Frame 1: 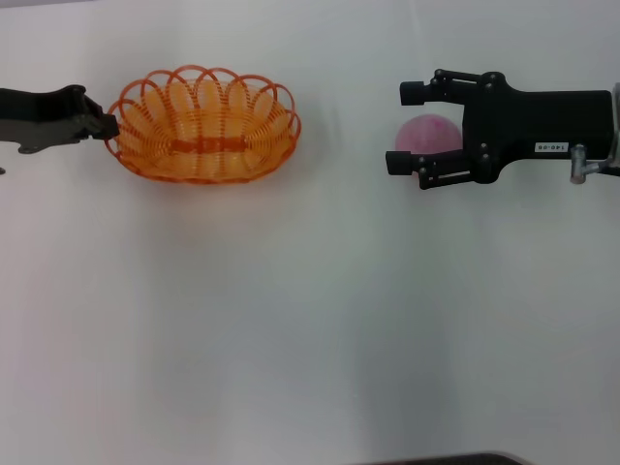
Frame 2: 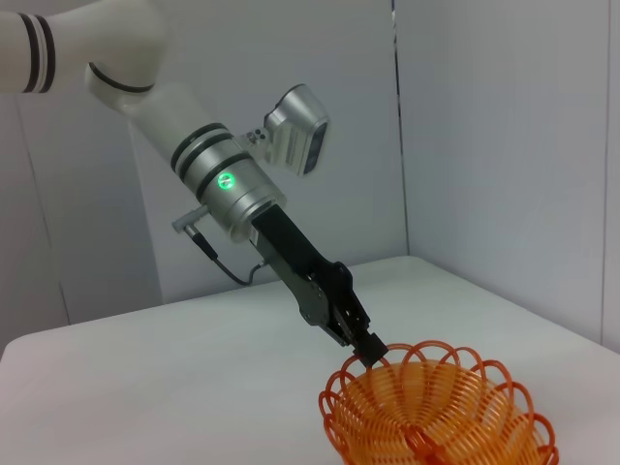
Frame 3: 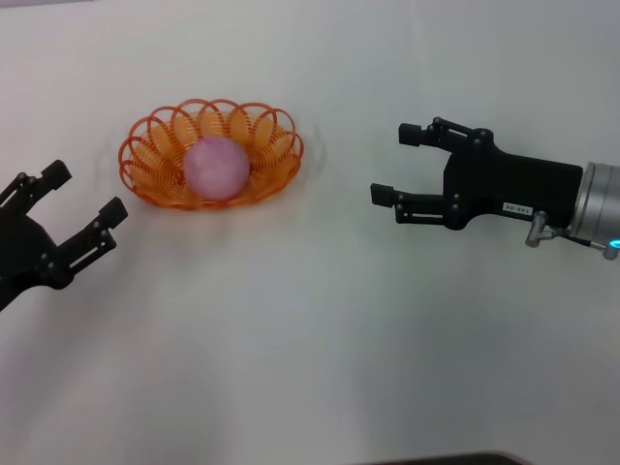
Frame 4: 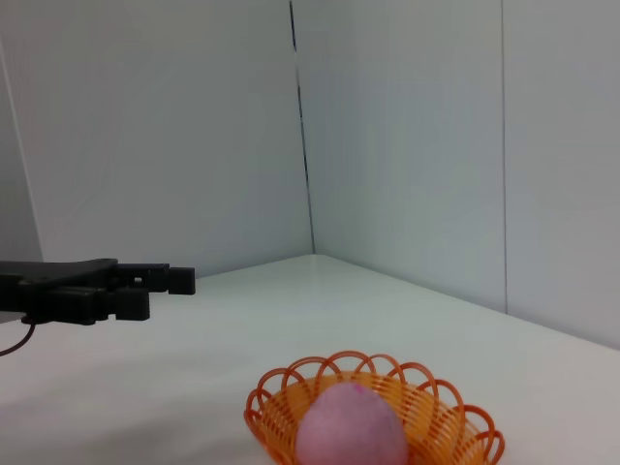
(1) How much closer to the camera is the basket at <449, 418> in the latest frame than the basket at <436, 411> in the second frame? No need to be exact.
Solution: 3 inches
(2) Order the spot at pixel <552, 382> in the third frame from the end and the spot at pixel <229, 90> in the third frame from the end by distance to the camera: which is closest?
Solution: the spot at pixel <552, 382> in the third frame from the end
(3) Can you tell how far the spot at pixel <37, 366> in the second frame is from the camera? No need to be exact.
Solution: about 27 inches
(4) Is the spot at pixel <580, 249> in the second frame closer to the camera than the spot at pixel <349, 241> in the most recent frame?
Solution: yes
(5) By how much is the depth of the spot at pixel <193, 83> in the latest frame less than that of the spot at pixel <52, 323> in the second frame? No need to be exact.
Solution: 15 inches
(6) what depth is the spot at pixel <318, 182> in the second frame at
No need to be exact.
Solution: about 35 inches
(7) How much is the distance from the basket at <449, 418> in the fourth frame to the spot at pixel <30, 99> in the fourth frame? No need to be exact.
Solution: about 25 inches
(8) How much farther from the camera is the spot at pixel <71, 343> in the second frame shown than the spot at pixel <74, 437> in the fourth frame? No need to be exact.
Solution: 11 inches
